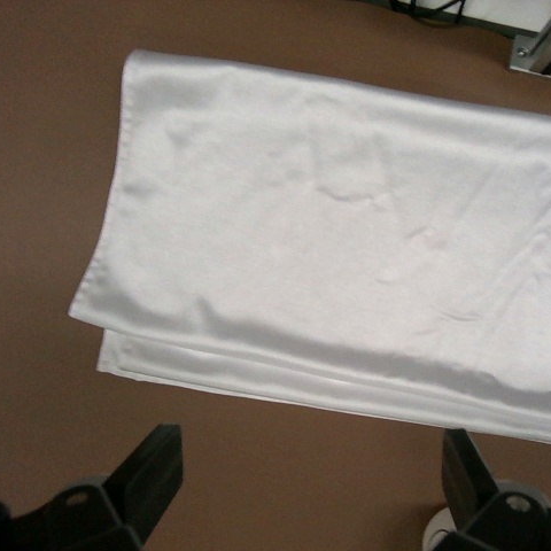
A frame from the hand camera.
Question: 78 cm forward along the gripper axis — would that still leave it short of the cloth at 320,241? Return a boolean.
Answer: False

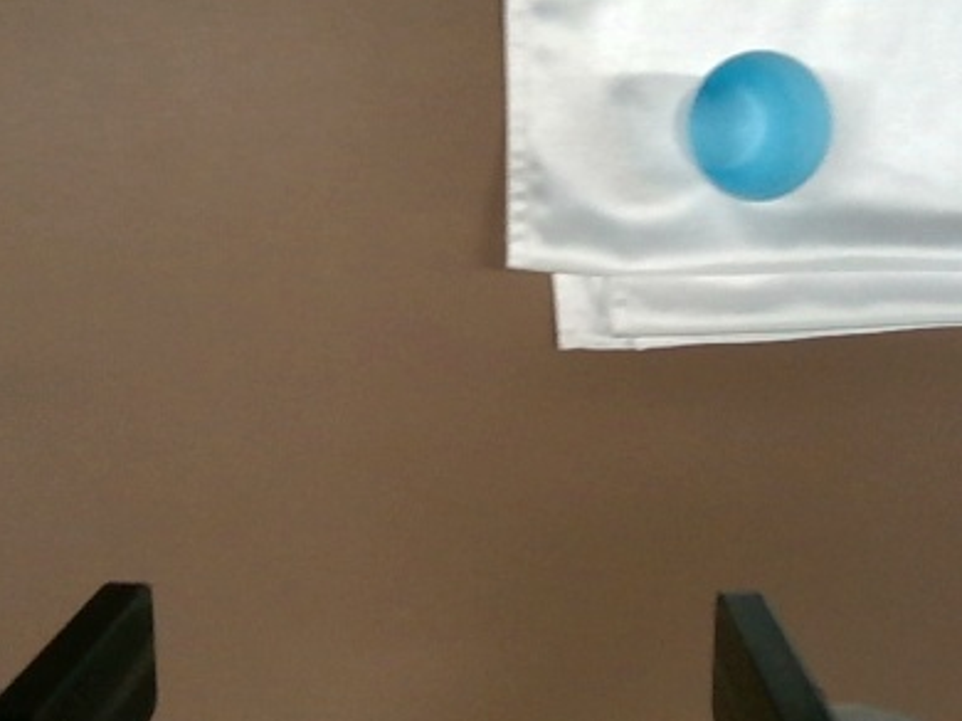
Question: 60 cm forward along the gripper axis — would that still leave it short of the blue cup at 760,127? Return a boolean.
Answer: False

